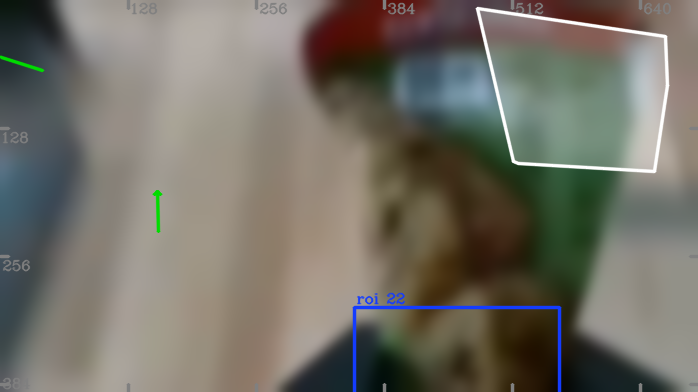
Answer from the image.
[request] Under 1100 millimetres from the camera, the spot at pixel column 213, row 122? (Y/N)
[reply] Y.
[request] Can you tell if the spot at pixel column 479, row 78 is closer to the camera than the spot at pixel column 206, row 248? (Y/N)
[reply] Y.
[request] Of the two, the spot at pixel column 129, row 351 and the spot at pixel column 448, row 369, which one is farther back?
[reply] Looks like the spot at pixel column 129, row 351.
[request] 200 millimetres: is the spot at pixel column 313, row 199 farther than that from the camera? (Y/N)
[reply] Y.
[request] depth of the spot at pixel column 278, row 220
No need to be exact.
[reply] 426 millimetres, roughly.
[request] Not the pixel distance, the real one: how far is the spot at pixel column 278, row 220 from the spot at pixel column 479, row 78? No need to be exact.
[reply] Around 341 millimetres.
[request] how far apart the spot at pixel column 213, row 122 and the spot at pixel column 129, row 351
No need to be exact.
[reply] About 162 millimetres apart.
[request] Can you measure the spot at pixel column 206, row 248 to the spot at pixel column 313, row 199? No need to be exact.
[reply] Around 66 millimetres.
